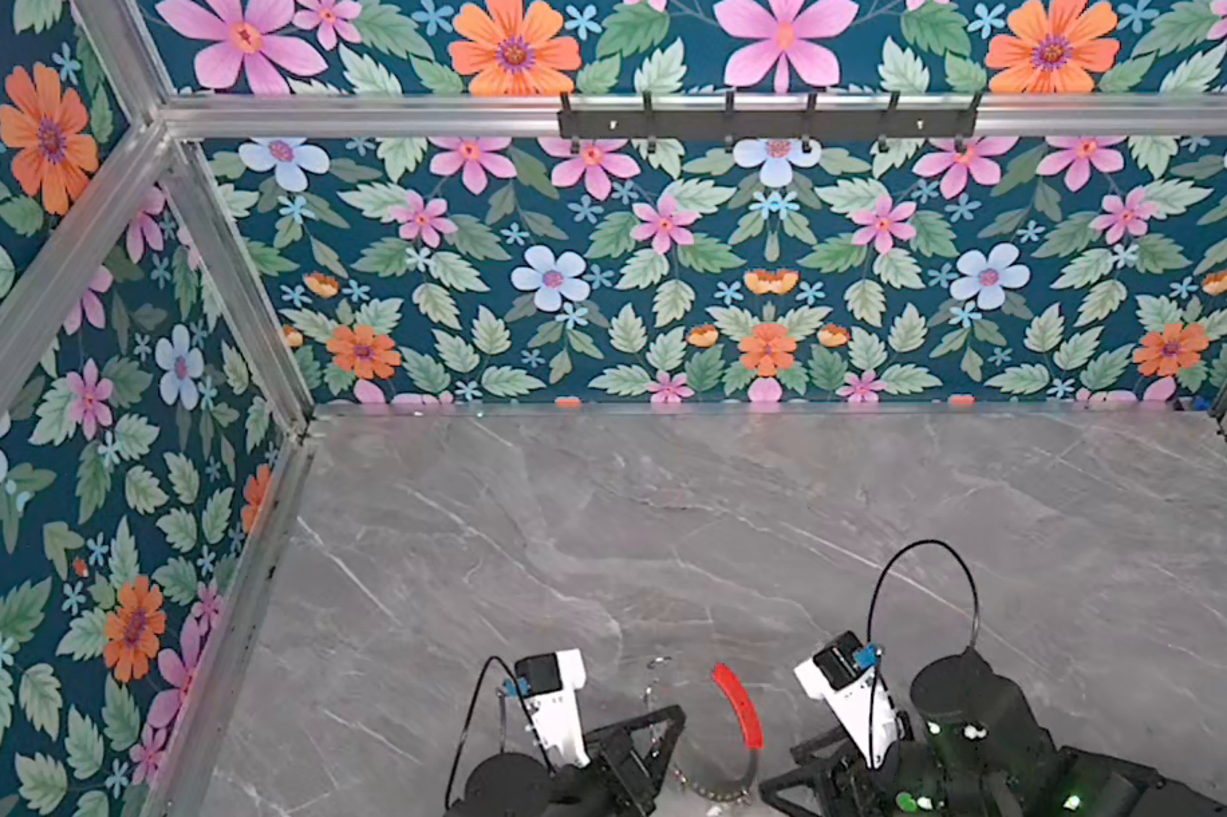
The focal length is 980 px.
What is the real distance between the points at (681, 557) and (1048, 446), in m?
0.479
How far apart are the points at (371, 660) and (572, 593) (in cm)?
21.4
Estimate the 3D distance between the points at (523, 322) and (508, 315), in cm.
1.9
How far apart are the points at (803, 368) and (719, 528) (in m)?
0.250
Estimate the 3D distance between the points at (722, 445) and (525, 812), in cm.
64.1
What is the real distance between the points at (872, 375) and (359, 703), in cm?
70.8
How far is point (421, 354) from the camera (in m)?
1.199
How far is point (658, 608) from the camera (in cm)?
105.0
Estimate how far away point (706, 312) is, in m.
1.160
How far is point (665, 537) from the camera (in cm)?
112.1
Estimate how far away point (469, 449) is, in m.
1.214
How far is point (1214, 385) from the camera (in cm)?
124.9
